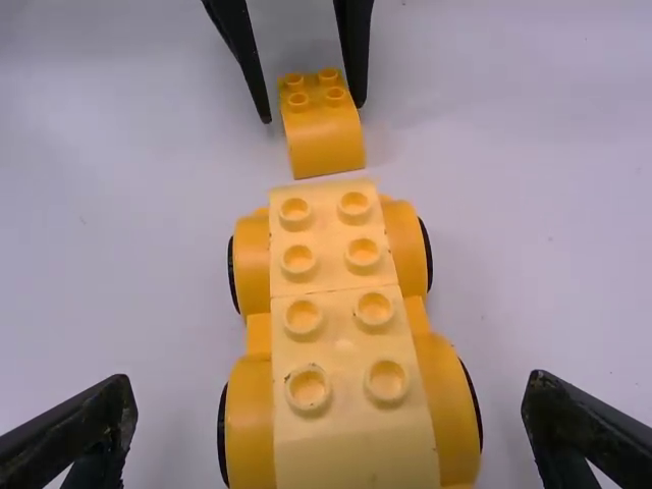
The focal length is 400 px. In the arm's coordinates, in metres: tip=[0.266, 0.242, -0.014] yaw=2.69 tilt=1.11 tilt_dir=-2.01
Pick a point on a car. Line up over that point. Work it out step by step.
Car: pixel (336, 276)
Going straight down, the gripper lands at: (330, 395)
Gap right in the picture ~ 0.002 m
Gap up in the picture ~ 0.025 m
Picture right, in the arm's axes = (cos(yaw), sin(yaw)) = (cos(2.69), sin(2.69)) = (-0.900, 0.436)
Picture up, in the arm's axes = (-sin(yaw), cos(yaw)) = (-0.436, -0.900)
Move = gap right * picture right + gap up * picture up = 0.002 * (-0.900, 0.436) + 0.025 * (-0.436, -0.900) = (-0.013, -0.022) m
Target = tip + move = (0.266, 0.242) + (-0.013, -0.022) = (0.253, 0.220) m
Distance to move = sqrt((-0.013)**2 + (-0.022)**2) = 0.026 m
Lined up to begin with (within 0.02 m)? 0.026 >= 0.02, so no
